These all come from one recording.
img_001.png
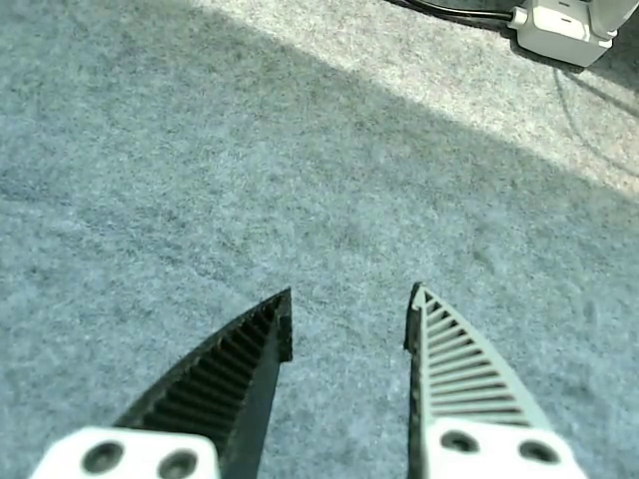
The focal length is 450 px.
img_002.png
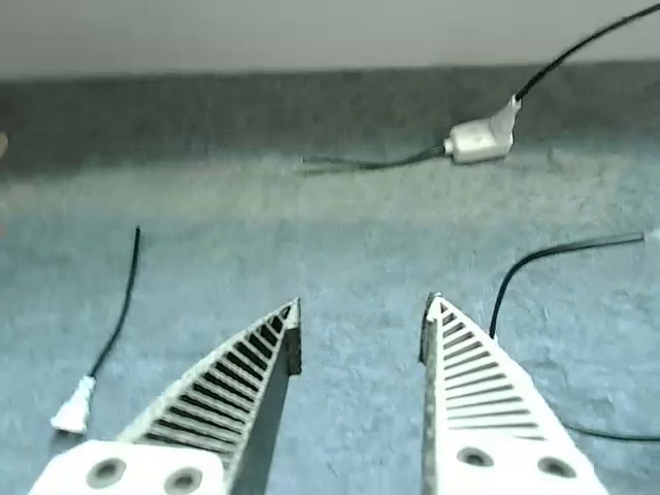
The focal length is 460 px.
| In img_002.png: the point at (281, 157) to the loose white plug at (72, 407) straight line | 12.4 inches |
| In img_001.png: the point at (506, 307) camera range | 7.9 inches |
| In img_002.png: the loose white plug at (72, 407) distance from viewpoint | 16.5 inches |
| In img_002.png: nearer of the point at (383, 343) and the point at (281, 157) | The point at (383, 343) |
